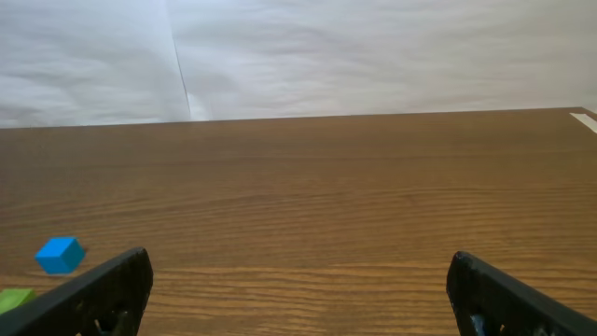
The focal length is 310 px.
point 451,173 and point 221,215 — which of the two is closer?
point 221,215

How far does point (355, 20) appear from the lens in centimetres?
53.2

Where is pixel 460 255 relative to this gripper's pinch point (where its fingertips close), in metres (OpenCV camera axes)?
(0.050, -0.005, -0.006)

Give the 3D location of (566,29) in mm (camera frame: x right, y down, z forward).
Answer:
(473, -250, 534)

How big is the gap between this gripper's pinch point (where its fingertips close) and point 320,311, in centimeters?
19.2

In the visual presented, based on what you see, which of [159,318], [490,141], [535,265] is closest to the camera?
[159,318]

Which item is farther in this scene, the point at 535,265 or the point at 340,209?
the point at 340,209

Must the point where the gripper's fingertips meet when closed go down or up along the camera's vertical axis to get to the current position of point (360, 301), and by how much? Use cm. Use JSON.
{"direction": "down", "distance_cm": 8.6}

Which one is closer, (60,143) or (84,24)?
(84,24)

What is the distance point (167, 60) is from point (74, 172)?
25.7cm

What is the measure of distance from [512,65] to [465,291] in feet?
2.106

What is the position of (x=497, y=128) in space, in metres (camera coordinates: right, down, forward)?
(0.363, -0.078, 0.550)

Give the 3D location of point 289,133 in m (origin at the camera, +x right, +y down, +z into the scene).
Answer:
(-0.014, -0.072, 0.572)

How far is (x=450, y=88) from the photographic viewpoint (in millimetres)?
597

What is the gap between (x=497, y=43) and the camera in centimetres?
54.8

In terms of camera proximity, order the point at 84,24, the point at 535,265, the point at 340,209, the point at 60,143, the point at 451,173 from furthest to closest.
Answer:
the point at 60,143
the point at 84,24
the point at 451,173
the point at 340,209
the point at 535,265

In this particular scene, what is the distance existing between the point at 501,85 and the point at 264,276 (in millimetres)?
587

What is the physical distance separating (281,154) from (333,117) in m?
0.176

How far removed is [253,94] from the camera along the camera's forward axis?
61.1 cm

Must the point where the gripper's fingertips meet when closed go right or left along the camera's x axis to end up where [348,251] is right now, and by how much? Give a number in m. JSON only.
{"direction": "right", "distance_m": 0.054}

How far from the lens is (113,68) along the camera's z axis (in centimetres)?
58.7

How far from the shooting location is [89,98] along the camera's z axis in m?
0.620

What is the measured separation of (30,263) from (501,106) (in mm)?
796

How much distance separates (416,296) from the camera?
27.4cm

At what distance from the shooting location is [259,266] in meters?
0.313

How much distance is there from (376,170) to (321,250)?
179 millimetres

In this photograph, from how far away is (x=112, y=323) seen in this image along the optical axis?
3.26 inches
